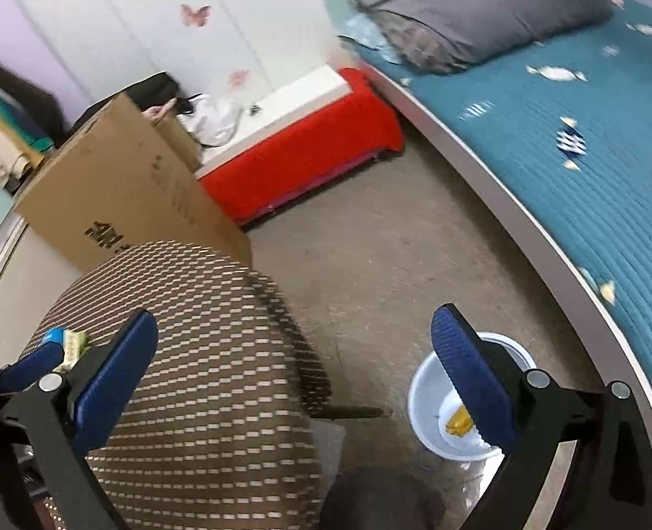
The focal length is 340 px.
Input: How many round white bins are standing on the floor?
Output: One
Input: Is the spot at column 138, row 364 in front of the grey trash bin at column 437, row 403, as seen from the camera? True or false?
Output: true
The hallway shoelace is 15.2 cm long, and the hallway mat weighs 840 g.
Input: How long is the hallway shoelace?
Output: 15.2 cm
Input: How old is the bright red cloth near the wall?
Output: The photo can't show how old the red cloth is.
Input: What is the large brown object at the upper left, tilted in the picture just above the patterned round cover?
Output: A cardboard box
